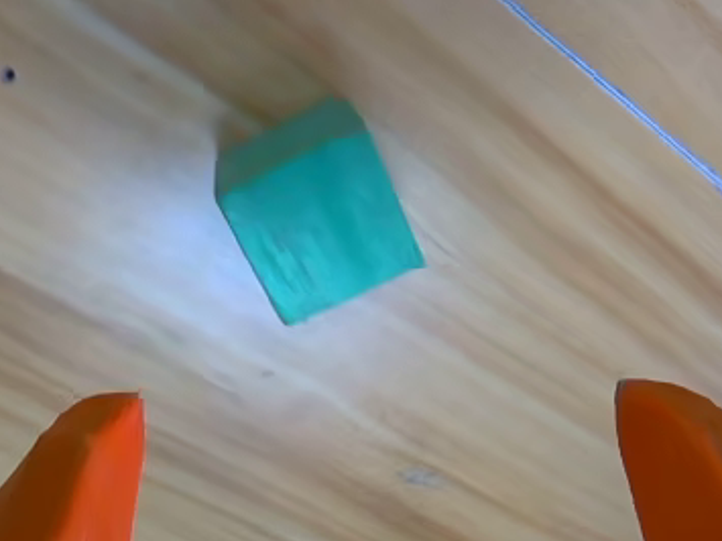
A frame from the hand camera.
The teal-green cube is roughly 4 cm across.
From the viewpoint of this photo, the teal-green cube is 20 cm away.
